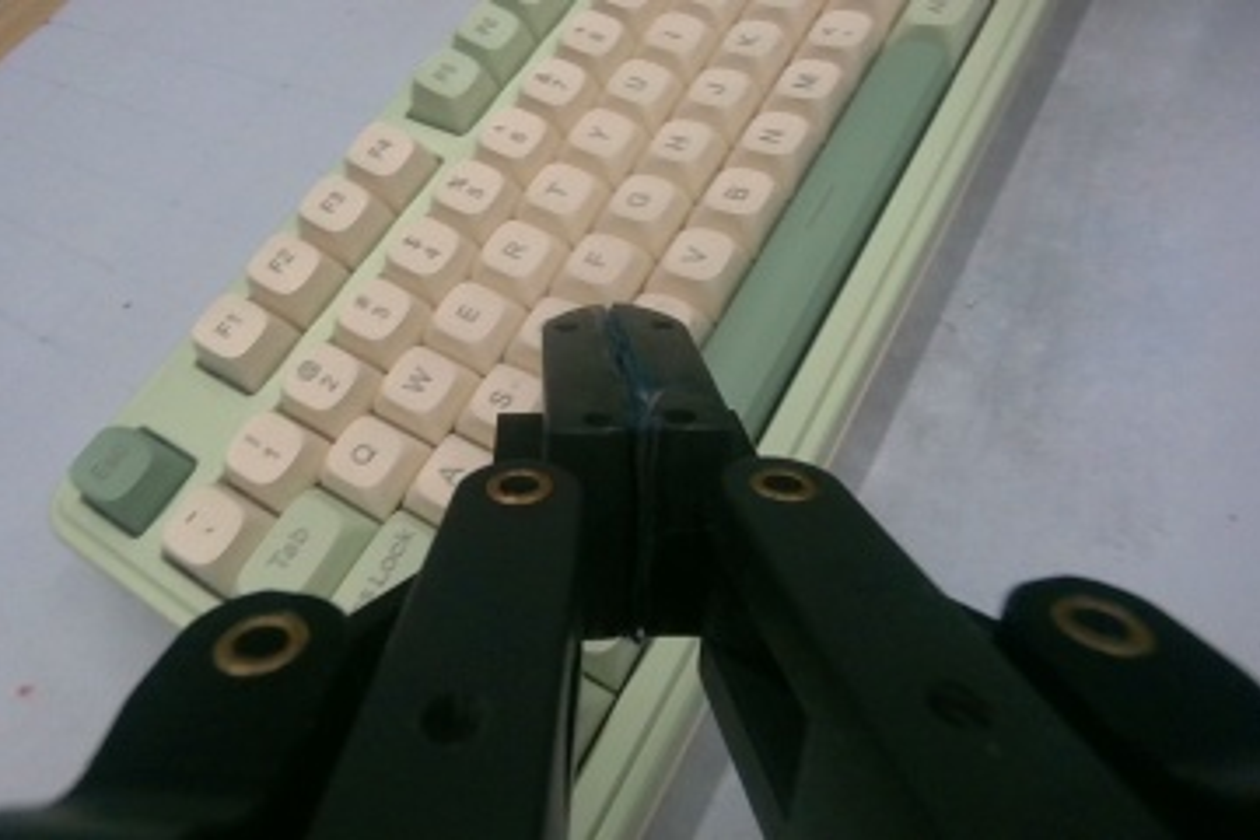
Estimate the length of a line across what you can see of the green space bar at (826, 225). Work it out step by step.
Physical size ~ 1.7 cm
Edges: (789, 206), (860, 244)
Size in the image = sqrt((860 - 789)**2 + (244 - 206)**2) = 81 px
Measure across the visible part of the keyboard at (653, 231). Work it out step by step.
Physical size ~ 20.4 cm
Edges: (145, 390), (988, 128)
Size in the image = sqrt((988 - 145)**2 + (390 - 128)**2) = 883 px
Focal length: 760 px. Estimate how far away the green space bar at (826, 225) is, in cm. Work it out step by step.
Depth = focal length * physical size / size in the image = 760 * 1.7 / 81 = 16.0 cm
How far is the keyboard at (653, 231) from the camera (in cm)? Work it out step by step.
Depth = focal length * physical size / size in the image = 760 * 20.4 / 883 = 17.6 cm
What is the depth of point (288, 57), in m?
0.282
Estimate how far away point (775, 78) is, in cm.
18.8
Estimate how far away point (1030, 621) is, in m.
0.062
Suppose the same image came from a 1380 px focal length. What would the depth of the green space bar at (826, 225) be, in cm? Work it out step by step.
Depth = focal length * physical size / size in the image = 1380 * 1.7 / 81 = 29.0 cm
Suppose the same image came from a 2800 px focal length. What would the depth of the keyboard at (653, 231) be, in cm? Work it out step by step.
Depth = focal length * physical size / size in the image = 2800 * 20.4 / 883 = 64.7 cm
